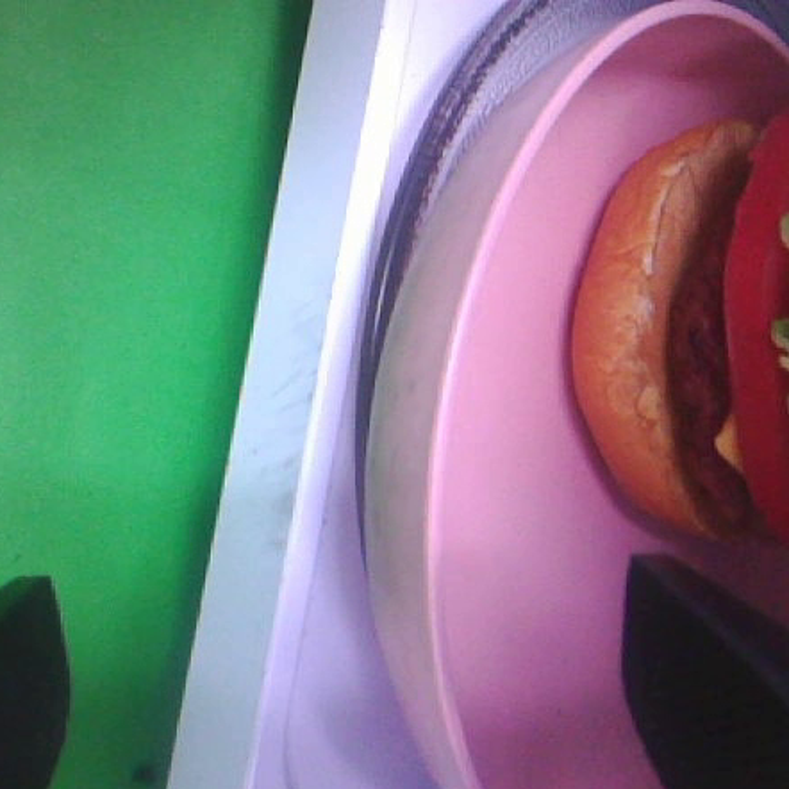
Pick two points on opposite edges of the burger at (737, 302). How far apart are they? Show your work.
True span ≈ 9.3 cm
Edges: (737, 120), (737, 538)
Span in pixels = 538 − 120 = 418 px
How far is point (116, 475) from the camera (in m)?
0.201
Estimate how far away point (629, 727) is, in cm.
11.3
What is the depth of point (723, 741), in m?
0.093
